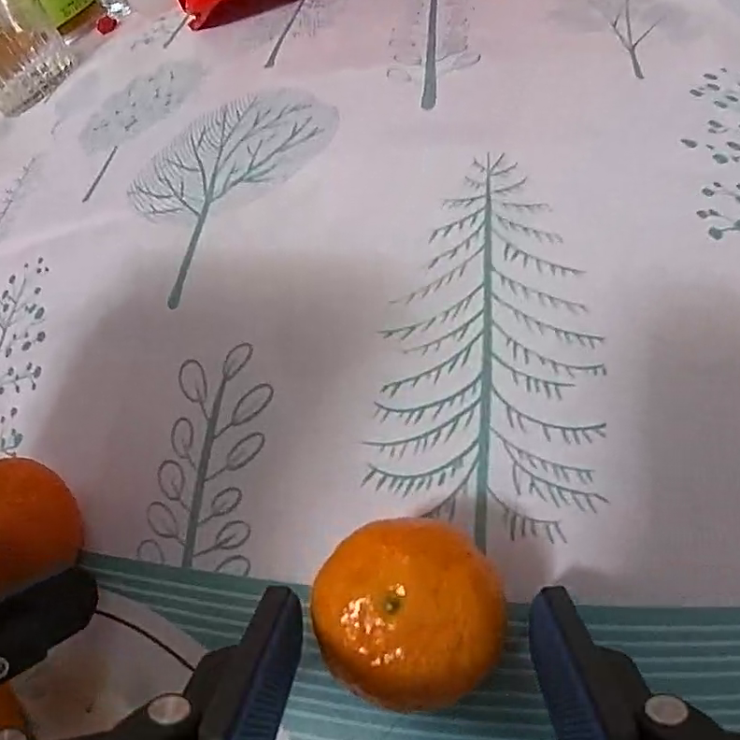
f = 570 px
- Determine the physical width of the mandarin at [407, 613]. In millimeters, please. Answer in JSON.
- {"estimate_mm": 38}
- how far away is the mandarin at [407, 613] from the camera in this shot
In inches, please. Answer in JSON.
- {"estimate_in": 3.9}
